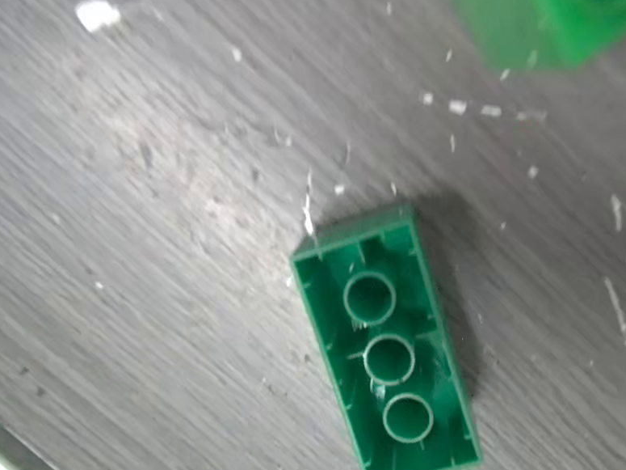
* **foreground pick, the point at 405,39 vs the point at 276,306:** the point at 405,39
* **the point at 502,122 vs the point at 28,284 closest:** the point at 502,122
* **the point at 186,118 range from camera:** 0.155 m
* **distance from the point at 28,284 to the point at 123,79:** 0.066 m
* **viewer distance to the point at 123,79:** 0.156 m
